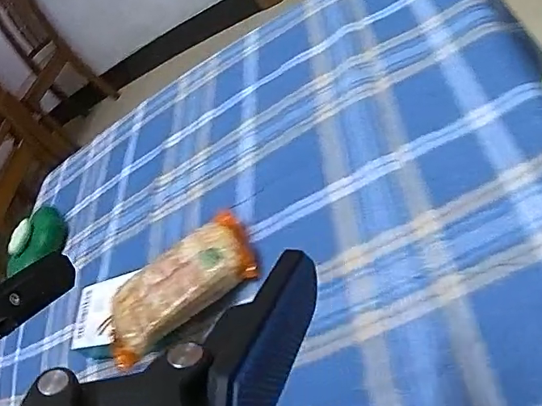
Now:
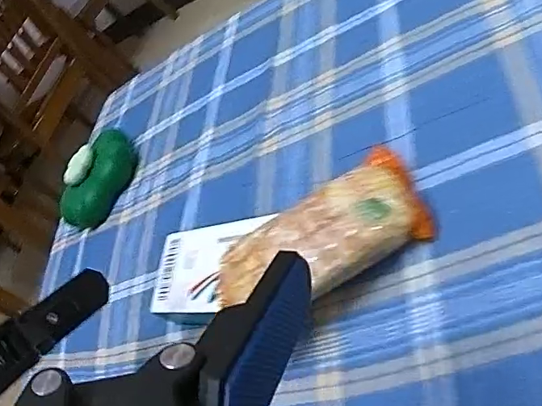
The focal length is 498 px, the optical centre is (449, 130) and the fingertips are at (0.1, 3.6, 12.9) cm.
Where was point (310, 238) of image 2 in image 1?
[168, 279]
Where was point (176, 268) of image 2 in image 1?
[89, 312]
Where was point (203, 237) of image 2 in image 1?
[108, 286]
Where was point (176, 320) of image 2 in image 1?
[91, 354]
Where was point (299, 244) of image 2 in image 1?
[159, 284]
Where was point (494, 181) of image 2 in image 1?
[302, 230]
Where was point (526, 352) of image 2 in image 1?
[313, 360]
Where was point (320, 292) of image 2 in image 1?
[180, 321]
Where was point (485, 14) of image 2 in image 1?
[316, 93]
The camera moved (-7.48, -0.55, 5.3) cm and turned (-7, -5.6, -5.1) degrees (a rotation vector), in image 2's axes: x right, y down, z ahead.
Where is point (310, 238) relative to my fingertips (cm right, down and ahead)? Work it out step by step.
Same point in image 1: (168, 279)
Lens distortion: too large to triangulate
Depth ≈ 19.2 cm
Right of the camera ≈ -5.6 cm
Down from the camera ≈ 4.4 cm
Offset = (right, down, depth) - fingertips = (-5.6, 4.4, 19.2) - (0.1, 3.6, 12.9) = (-5.7, 0.8, 6.3) cm
Is that point where the fingertips would close? no
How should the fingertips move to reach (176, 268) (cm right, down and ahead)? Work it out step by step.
Same point in image 1: (89, 312)
Lens distortion: too large to triangulate
Depth ≈ 22.9 cm
Right of the camera ≈ -14.6 cm
Down from the camera ≈ 7.4 cm
Offset = (right, down, depth) - fingertips = (-14.6, 7.4, 22.9) - (0.1, 3.6, 12.9) = (-14.7, 3.8, 10.0) cm
Is that point where the fingertips would close? no
